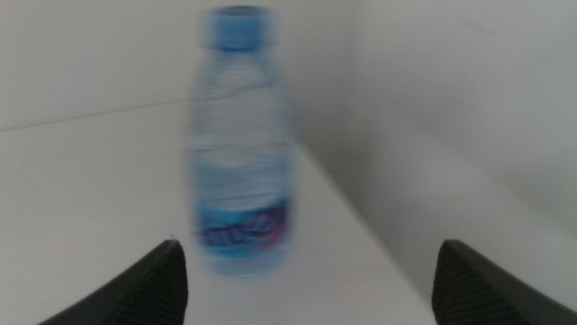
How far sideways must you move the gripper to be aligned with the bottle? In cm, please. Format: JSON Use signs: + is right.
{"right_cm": -3.7}
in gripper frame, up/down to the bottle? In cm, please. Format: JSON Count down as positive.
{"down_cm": -2.8}
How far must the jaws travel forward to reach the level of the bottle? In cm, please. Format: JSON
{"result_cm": 12.4}
